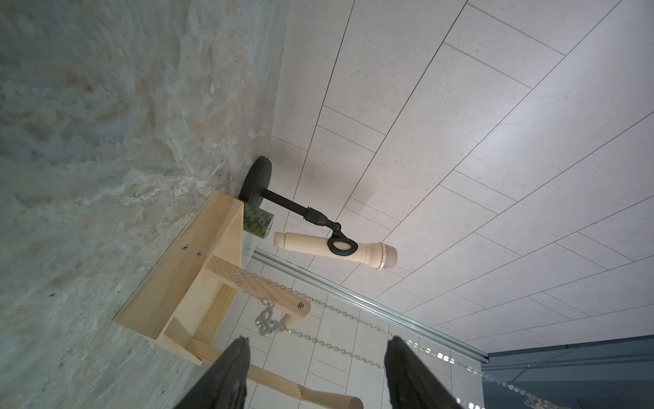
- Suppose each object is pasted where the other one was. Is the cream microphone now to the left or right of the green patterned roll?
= left
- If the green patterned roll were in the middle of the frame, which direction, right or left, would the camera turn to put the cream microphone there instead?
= right
